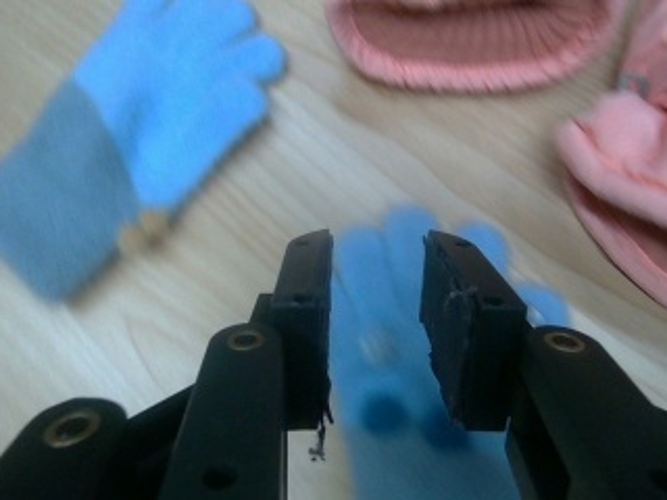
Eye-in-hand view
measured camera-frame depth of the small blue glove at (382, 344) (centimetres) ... 14.4
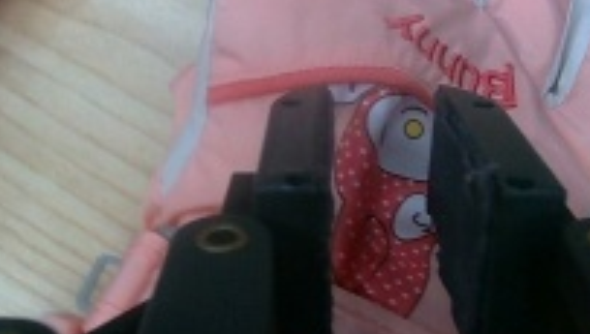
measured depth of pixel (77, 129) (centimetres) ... 16.9
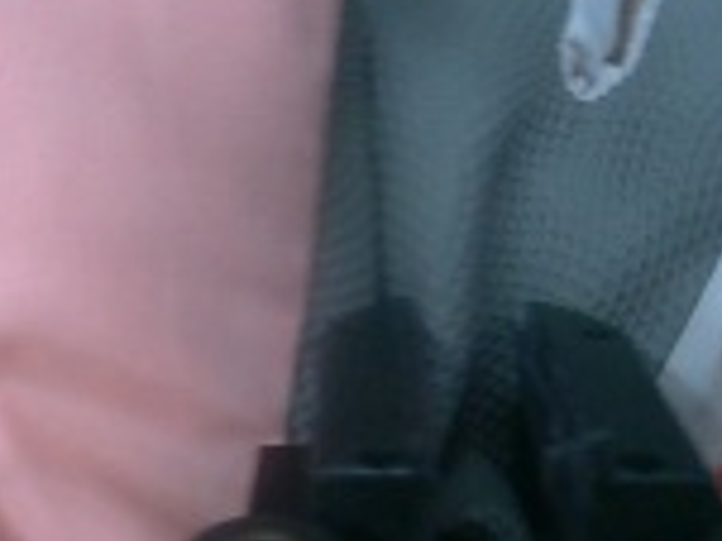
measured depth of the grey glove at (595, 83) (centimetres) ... 12.9
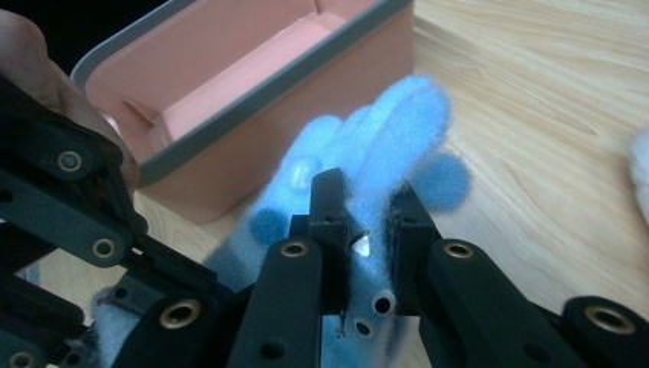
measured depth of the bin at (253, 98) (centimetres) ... 20.8
